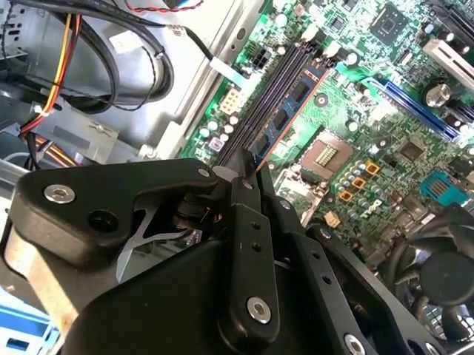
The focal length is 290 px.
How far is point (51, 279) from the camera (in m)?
0.062
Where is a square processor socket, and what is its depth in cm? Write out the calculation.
Position in the image: (328, 153)
Edges: (315, 173), (339, 138)
Span in the image = √((339 − 315)² + (173 − 138)²) = 42 px
Real span ≈ 4.0 cm
Distance = focal length × real span ÷ span in the image = 290 × 4.0 ÷ 42 = 27.6 cm
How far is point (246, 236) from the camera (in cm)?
8.4
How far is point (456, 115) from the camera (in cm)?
25.6
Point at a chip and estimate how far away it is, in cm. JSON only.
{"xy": [390, 22], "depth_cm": 22.1}
